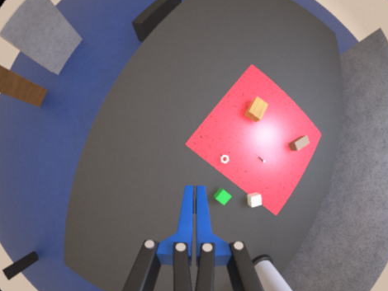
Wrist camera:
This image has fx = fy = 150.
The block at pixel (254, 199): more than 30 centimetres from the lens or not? Yep
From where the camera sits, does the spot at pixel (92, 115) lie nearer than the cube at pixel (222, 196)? Nope
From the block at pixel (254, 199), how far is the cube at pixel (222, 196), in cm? About 9.0 centimetres apart.
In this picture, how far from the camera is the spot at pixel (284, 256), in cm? It's 37.3 centimetres away.
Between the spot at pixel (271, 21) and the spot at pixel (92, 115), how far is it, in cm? About 143.6 centimetres, straight-line.
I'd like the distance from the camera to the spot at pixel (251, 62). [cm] 41.4 centimetres.
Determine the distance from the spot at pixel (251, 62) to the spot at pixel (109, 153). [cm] It comes to 51.9 centimetres.
